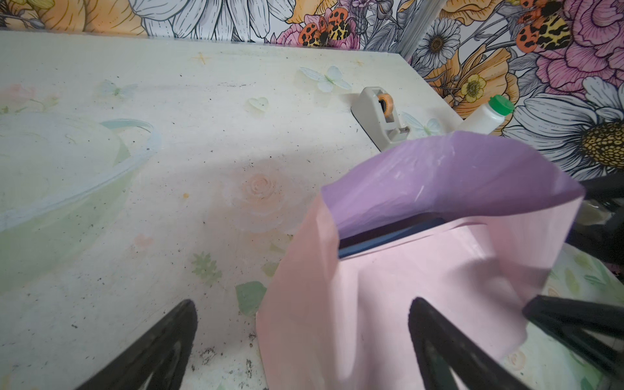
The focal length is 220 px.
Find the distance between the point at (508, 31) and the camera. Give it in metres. 0.515
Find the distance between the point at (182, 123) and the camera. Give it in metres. 0.307
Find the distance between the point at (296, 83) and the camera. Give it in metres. 0.438
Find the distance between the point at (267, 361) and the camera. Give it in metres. 0.181
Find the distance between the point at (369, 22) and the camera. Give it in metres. 0.601
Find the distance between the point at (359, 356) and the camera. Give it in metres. 0.099
